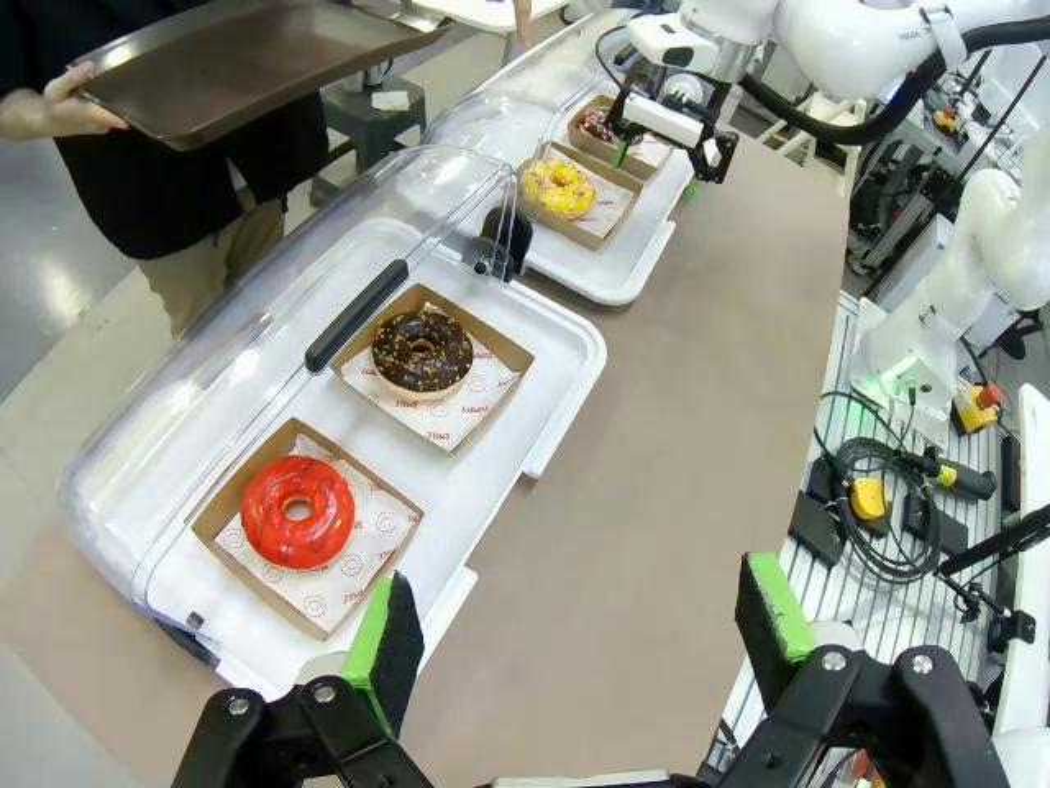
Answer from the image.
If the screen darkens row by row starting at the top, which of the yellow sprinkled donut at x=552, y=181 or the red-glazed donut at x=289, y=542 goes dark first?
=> the yellow sprinkled donut
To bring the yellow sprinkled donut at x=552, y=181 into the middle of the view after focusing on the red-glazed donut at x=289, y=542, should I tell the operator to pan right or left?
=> right
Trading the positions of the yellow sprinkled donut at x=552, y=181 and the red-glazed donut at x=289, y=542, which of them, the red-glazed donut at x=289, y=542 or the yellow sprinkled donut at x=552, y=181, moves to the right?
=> the red-glazed donut
